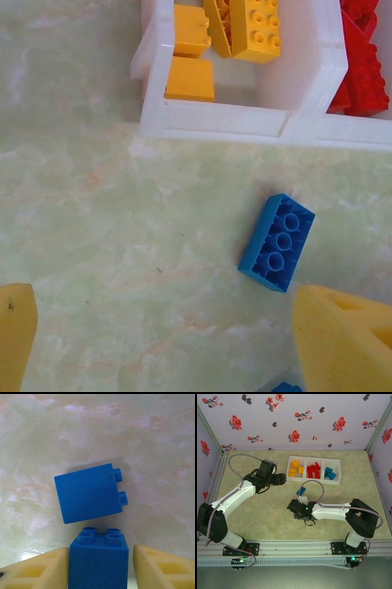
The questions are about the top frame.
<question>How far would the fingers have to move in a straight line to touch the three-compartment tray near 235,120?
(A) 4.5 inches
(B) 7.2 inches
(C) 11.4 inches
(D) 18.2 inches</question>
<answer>B</answer>
